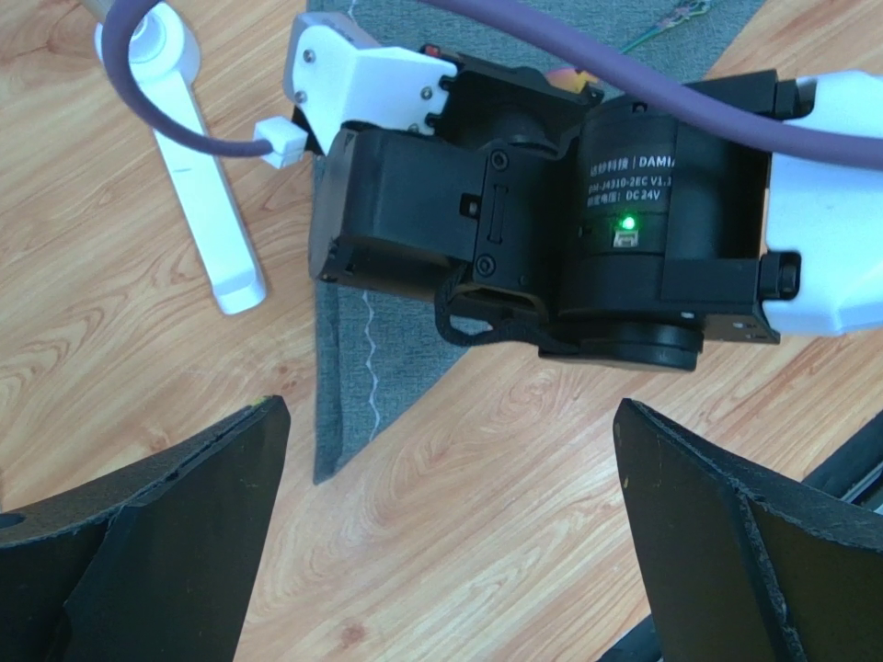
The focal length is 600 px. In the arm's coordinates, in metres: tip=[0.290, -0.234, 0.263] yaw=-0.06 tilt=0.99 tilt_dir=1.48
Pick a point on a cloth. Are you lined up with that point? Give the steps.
Cloth: at (385, 357)
Spot straight below the gripper: (432, 409)
Error right in the image ≈ -0.031 m
Error up in the image ≈ 0.034 m
Image right, in the arm's axes = (cos(yaw), sin(yaw)) = (cos(-0.06), sin(-0.06)) = (0.998, -0.060)
Image up, in the arm's axes = (-sin(yaw), cos(yaw)) = (0.060, 0.998)
Move = error right × image right + error up × image up = -0.031 × (0.998, -0.060) + 0.034 × (0.060, 0.998) = (-0.029, 0.036) m
New position = tip + move = (0.290, -0.234) + (-0.029, 0.036) = (0.261, -0.198) m
Length of the move = √((-0.029)² + 0.036²) = 0.046 m
Lined up (within 0.02 m)? 0.046 ≥ 0.02, so no
